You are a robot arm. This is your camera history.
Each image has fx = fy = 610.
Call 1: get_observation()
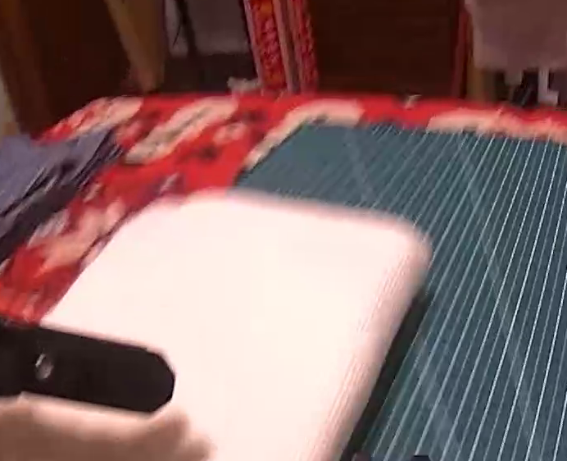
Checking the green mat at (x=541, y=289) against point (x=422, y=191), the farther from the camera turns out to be point (x=422, y=191).
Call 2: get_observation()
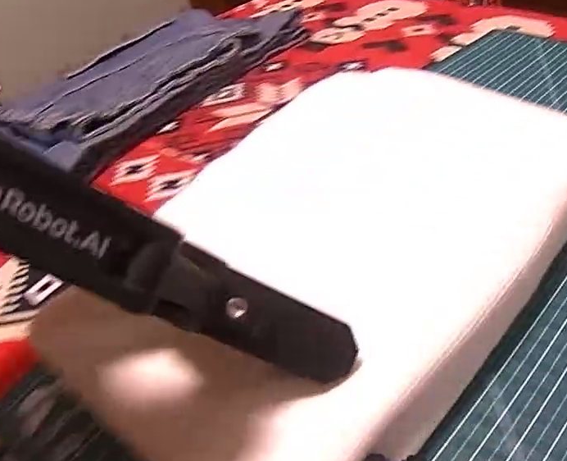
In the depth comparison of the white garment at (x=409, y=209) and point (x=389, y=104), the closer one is the white garment at (x=409, y=209).
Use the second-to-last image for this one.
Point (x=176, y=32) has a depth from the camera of 101.3in.
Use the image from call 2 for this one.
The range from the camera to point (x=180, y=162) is 15.2in.
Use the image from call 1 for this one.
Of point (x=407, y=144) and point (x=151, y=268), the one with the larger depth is point (x=407, y=144).
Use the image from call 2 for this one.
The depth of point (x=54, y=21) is 60.0in.
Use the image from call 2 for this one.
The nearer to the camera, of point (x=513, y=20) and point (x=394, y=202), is point (x=394, y=202).
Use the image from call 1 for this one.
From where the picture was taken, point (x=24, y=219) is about 17.2in away.
